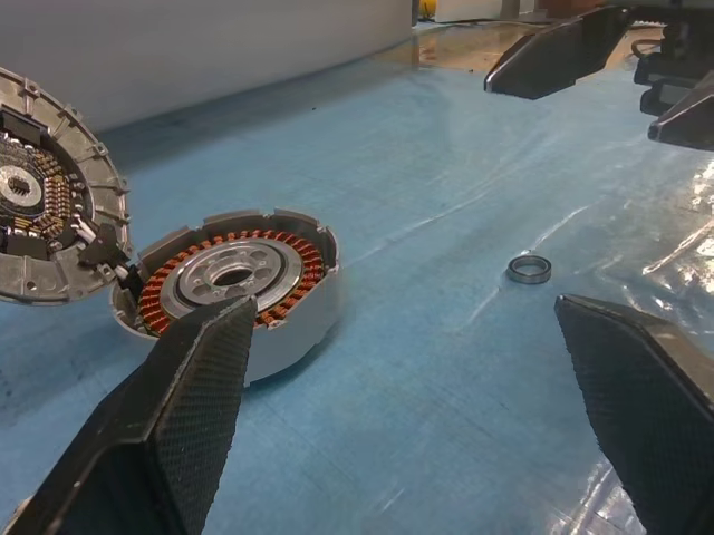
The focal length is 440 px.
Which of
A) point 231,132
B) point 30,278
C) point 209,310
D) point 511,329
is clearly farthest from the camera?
point 231,132

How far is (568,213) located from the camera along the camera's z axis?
0.922ft

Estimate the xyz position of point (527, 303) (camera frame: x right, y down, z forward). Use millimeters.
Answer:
(81, 16, 213)

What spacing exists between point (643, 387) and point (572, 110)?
1.478 ft

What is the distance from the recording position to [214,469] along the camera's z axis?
7.8 cm

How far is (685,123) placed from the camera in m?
0.131

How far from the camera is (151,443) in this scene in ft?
0.191

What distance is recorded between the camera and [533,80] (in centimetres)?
19.3

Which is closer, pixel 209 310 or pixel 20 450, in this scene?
pixel 209 310

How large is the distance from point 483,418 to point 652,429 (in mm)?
97

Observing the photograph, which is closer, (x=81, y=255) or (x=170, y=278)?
(x=81, y=255)

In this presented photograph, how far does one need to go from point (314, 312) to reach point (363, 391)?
0.129 ft

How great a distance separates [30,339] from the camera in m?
0.223

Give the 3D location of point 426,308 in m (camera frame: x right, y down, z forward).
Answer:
(0.033, 0.018, 0.216)

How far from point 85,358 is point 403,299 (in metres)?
0.157

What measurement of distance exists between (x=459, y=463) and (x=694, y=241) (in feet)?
0.654

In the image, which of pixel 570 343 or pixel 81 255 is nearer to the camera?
pixel 570 343

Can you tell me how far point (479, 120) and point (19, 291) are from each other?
41.2 centimetres

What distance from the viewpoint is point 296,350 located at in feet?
0.610

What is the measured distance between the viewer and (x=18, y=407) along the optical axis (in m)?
0.187

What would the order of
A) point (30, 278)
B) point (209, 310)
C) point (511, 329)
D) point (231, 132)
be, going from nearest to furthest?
1. point (209, 310)
2. point (30, 278)
3. point (511, 329)
4. point (231, 132)

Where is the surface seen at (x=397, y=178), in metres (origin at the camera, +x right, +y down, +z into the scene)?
(0.030, -0.073, 0.345)

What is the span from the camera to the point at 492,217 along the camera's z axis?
0.930 feet
